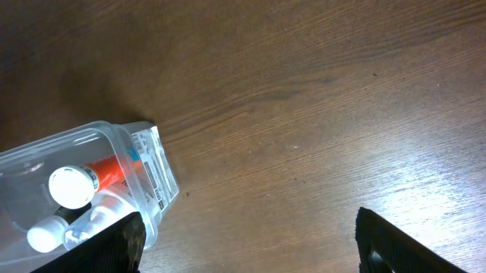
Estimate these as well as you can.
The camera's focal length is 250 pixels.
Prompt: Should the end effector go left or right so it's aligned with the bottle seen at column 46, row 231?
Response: left

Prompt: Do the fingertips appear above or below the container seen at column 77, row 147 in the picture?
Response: below

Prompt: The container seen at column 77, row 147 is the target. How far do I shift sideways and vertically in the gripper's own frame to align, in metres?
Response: left by 0.230 metres; down by 0.086 metres

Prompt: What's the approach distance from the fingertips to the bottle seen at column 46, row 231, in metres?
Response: approx. 0.100 metres

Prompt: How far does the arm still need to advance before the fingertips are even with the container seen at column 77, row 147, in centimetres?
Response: approx. 23.0 centimetres

